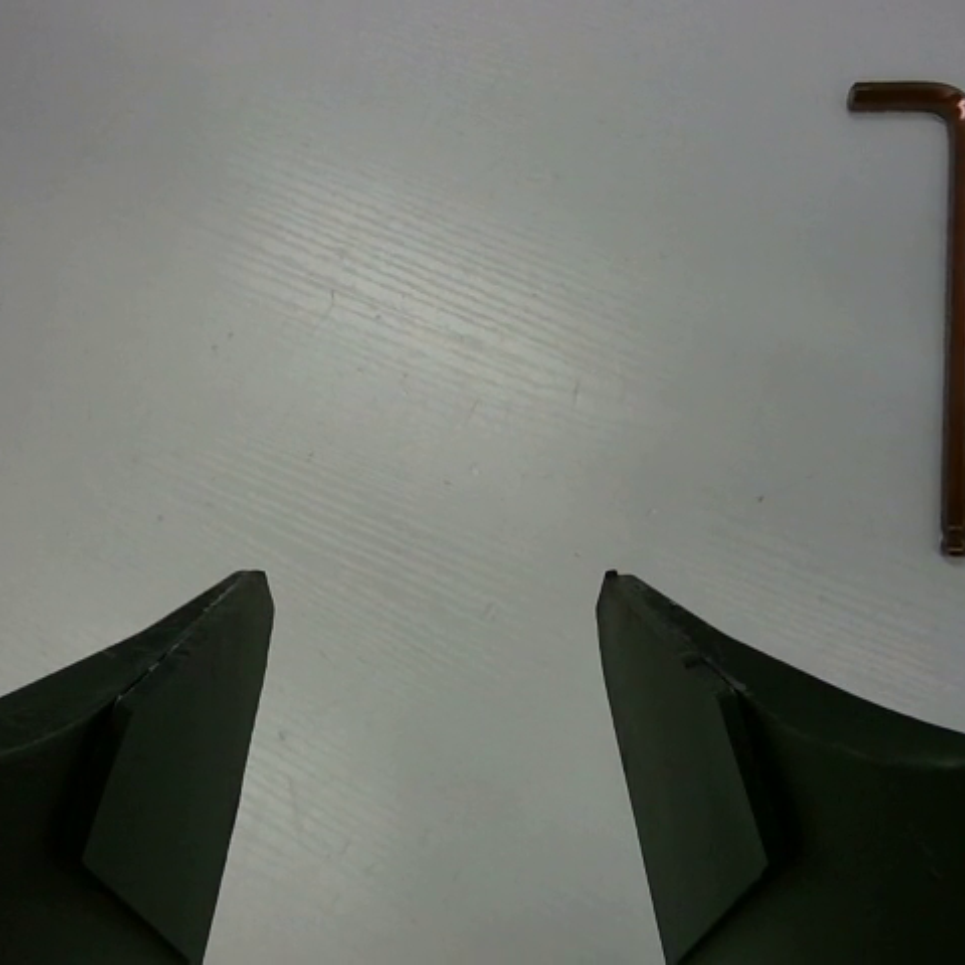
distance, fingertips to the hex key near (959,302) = 21 centimeters
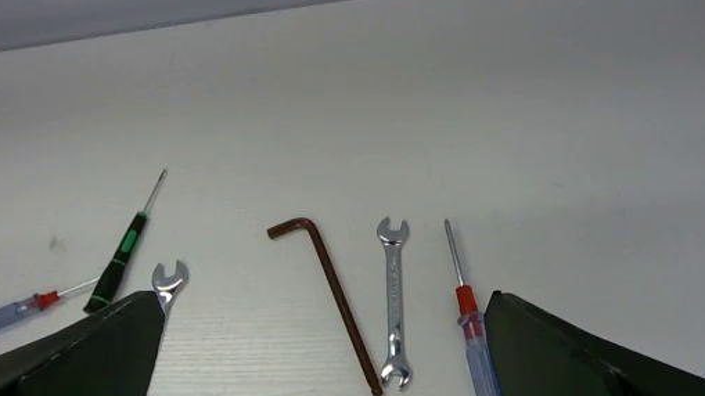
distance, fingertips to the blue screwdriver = 25 centimeters
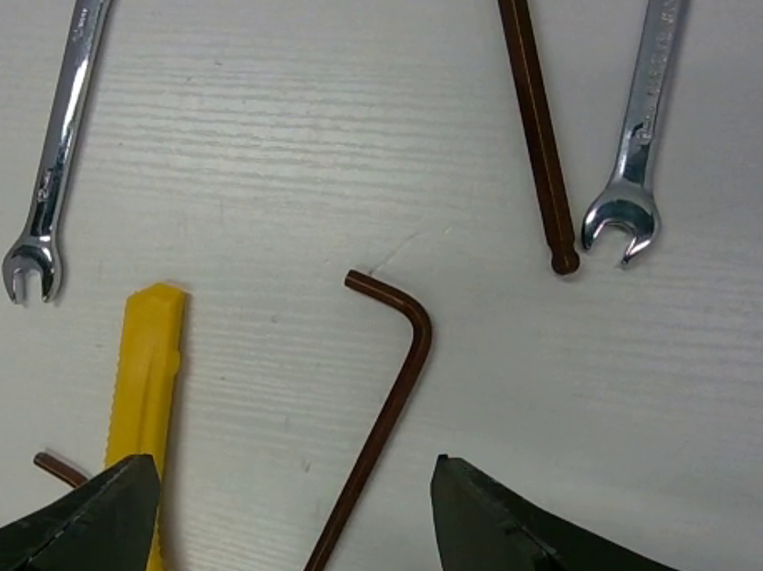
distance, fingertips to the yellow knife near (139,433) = 10 centimeters
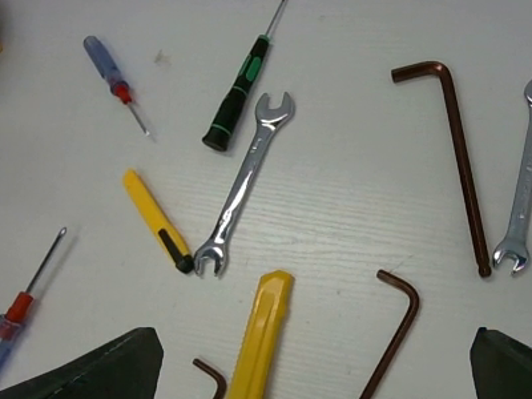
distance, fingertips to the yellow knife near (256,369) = 20 centimeters
